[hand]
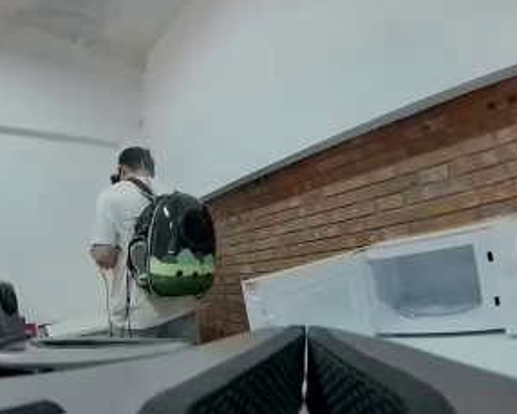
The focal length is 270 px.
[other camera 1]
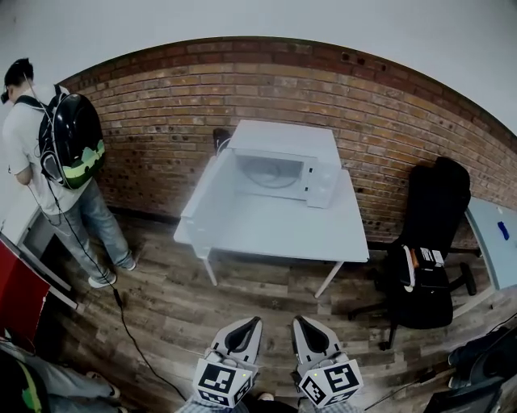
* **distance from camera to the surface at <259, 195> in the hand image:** 155 cm
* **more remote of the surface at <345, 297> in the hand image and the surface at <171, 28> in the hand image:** The surface at <171, 28> in the hand image
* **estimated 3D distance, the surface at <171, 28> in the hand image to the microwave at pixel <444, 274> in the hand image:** 281 cm
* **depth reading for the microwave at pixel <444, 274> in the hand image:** 74 cm
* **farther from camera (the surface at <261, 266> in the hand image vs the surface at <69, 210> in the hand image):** The surface at <69, 210> in the hand image
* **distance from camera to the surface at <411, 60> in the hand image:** 76 cm
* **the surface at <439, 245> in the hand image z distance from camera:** 56 cm
